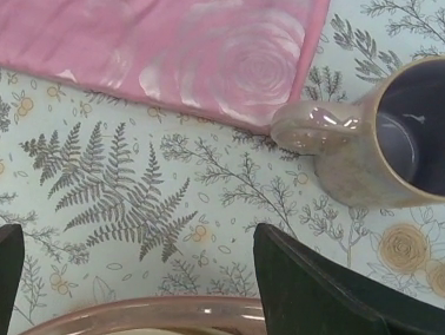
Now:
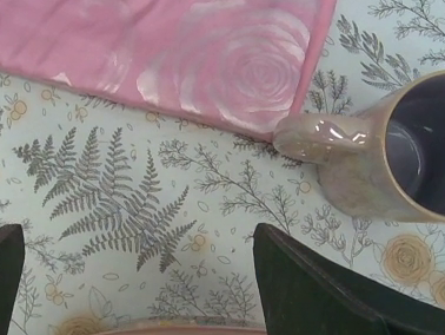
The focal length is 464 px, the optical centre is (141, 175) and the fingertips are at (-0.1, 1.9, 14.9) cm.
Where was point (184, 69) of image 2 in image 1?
[184, 65]
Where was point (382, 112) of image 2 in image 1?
[372, 98]
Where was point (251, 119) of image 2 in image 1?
[249, 112]
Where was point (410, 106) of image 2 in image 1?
[399, 95]
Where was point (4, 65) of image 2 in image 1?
[11, 63]
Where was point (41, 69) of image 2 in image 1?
[47, 66]
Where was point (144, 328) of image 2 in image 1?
[144, 297]
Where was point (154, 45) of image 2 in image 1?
[156, 43]
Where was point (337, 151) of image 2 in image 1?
[332, 140]
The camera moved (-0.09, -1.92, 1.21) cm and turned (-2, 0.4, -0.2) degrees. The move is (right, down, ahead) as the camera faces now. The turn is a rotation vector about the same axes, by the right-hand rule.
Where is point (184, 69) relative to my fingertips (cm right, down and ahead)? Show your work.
Match in image 1: (184, 65)
Lens distortion: small
Without the rotation = (184, 65) rotated by (2, -0.4, 0.2) degrees = (182, 48)
Parallax in y = 48 - 69 = -21 px
Pixels from centre = 48 - 175 = -127 px
Depth = (focal length * move down - pixels from centre * move ahead) / parallax = (464 * (-1.92) - (-127) * 1.21) / (-21) = (-890.88 - (-153.67)) / (-21) = -737.21 / (-21) = 35.1 cm
Right of the camera = (x - centre x) * depth / focal length = (184 - 141) * 35.1 / 464 = 3.3 cm
Down from the camera = (y - centre y) * depth / focal length = (69 - 175) * 35.1 / 464 = -8.0 cm
From the fingertips = (right, down, depth) - fingertips = (3.3, -8.0, 35.1) - (-0.1, 1.9, 14.9) = (3.4, -9.9, 20.2) cm
Between the fingers? no
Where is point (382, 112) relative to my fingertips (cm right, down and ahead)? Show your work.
Match in image 1: (372, 98)
Lens distortion: small
Without the rotation = (372, 98) rotated by (2, -0.4, 0.2) degrees = (370, 82)
Parallax in y = 82 - 112 = -30 px
Pixels from centre = 82 - 175 = -93 px
Depth = (focal length * move down - pixels from centre * move ahead) / parallax = (464 * (-1.92) - (-93) * 1.21) / (-30) = (-890.88 - (-112.53)) / (-30) = -778.35 / (-30) = 25.9 cm
Right of the camera = (x - centre x) * depth / focal length = (382 - 141) * 25.9 / 464 = 13.5 cm
Down from the camera = (y - centre y) * depth / focal length = (112 - 175) * 25.9 / 464 = -3.5 cm
From the fingertips = (right, down, depth) - fingertips = (13.5, -3.5, 25.9) - (-0.1, 1.9, 14.9) = (13.6, -5.4, 11.0) cm
Between the fingers? no
